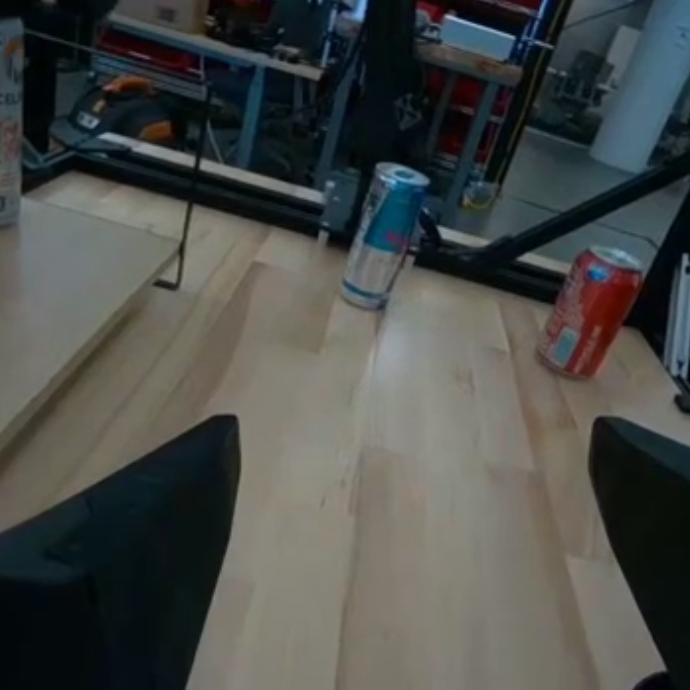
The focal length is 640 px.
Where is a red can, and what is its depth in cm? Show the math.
Position in the image: (605, 275)
Edges: (563, 373), (617, 250)
Apparent span = √((617 - 563)² + (373 - 250)²) = 134 px
True span ≈ 12.8 cm
Depth = focal length × true span / apparent span = 640 × 12.8 / 134 = 61.1 cm
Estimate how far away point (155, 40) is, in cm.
297.6
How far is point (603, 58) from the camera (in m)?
4.544
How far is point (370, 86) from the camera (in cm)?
67.2
